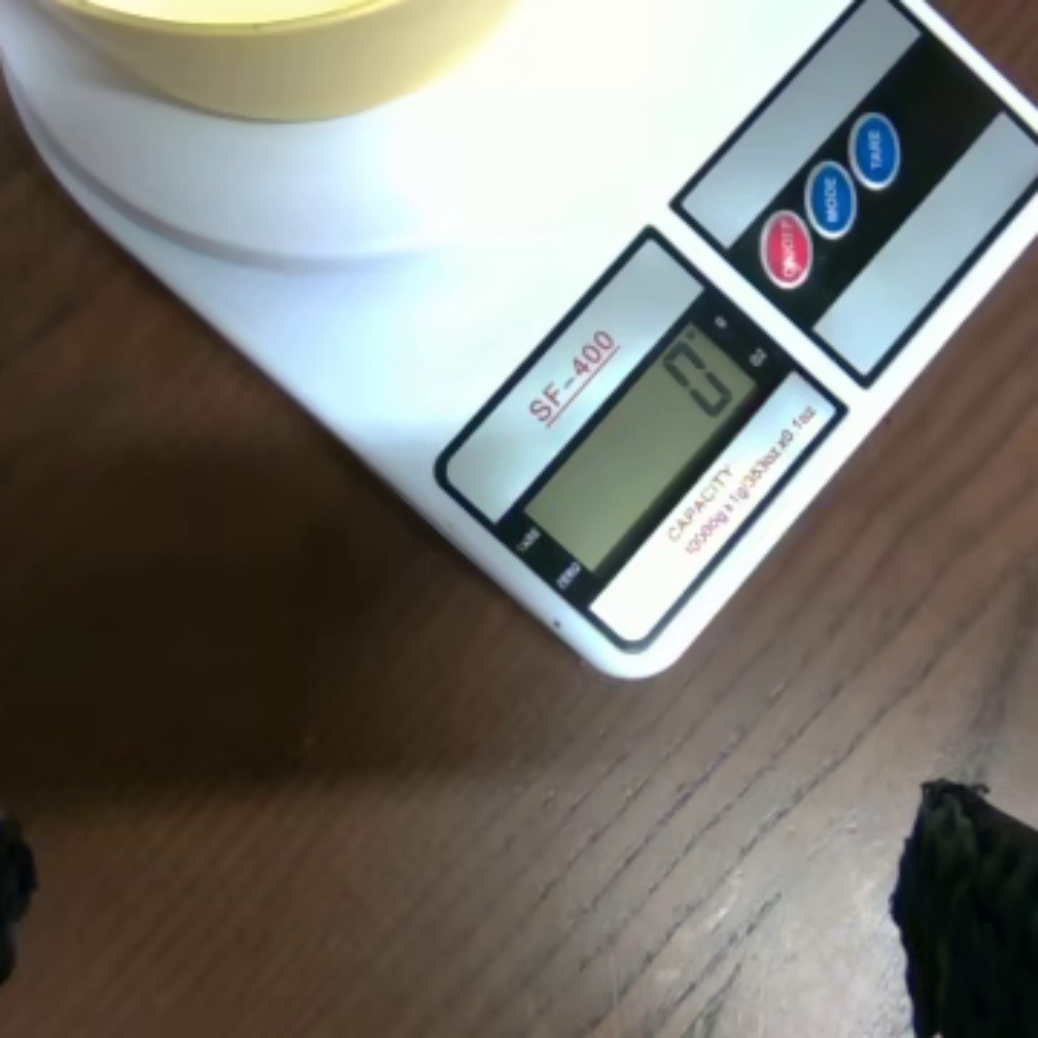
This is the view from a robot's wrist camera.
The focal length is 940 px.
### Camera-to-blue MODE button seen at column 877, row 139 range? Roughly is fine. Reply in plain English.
The range from the camera to the blue MODE button seen at column 877, row 139 is 0.19 metres.

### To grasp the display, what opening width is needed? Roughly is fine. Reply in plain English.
Side to side, the width of the display is about 0.02 metres.

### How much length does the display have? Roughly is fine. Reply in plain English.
The length of the display is about 0.05 metres.

